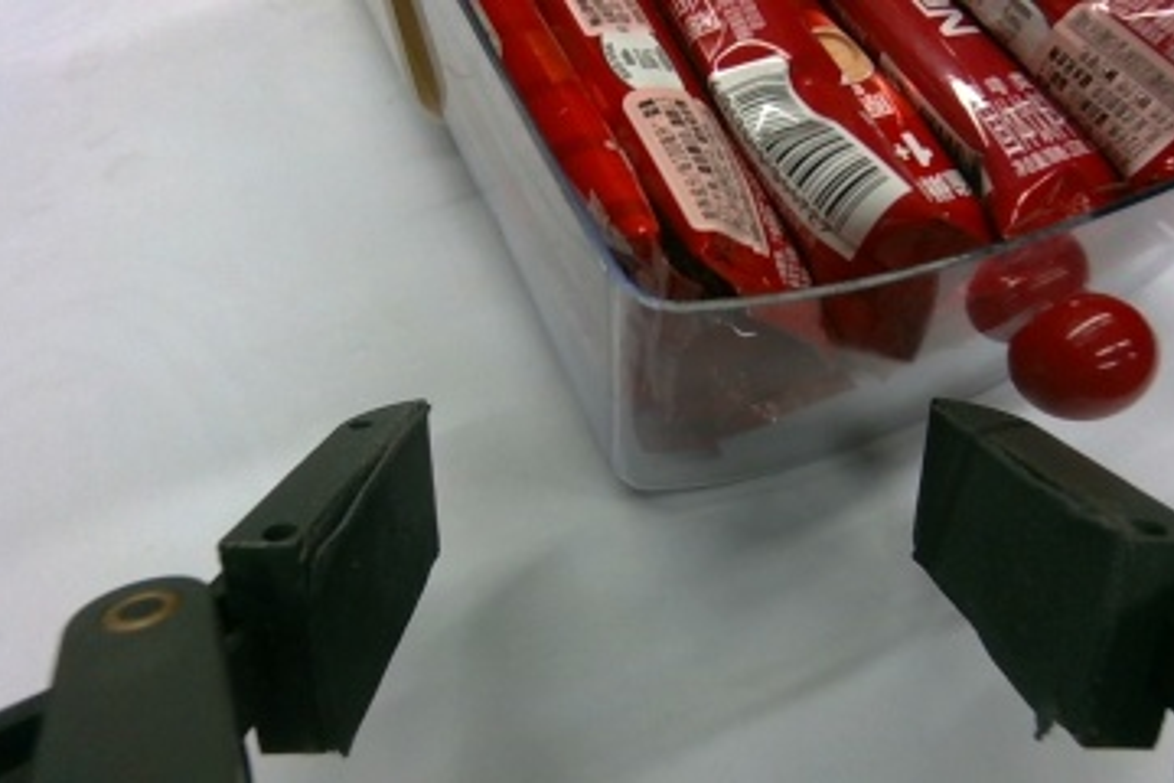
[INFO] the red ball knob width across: 0.017 meters
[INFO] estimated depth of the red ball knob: 0.092 meters
